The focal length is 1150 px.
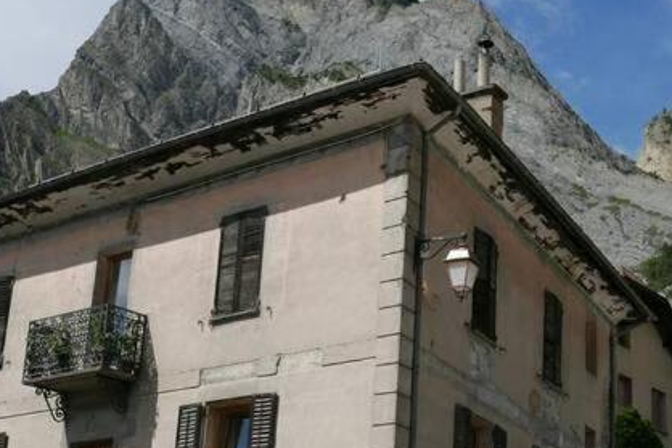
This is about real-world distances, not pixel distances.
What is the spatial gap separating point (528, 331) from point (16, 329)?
9377 mm

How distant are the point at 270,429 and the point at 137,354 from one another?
3.30m

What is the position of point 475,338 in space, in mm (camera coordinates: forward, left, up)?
(18381, -2258, -1853)

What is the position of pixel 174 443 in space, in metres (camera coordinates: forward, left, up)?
(17.83, 2.48, -3.42)

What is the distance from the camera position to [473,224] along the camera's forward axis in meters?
19.0

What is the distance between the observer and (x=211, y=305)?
18392 millimetres

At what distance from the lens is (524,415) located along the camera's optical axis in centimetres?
2020

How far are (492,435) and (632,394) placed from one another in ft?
48.5

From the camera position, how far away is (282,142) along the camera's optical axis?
18.3 m

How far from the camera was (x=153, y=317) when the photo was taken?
19.2m

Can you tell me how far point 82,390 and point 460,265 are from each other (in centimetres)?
784

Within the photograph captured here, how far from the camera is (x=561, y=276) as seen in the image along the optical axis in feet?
75.3

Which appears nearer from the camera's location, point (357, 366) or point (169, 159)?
point (357, 366)

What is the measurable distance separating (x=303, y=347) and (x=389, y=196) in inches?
101

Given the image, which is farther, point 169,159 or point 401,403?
point 169,159

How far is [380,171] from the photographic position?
56.1 feet

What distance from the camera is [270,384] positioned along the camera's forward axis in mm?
17029

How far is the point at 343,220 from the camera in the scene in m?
17.3

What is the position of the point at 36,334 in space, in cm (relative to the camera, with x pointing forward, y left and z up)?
(2015, 511, -193)

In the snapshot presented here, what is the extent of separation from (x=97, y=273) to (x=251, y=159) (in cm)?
388
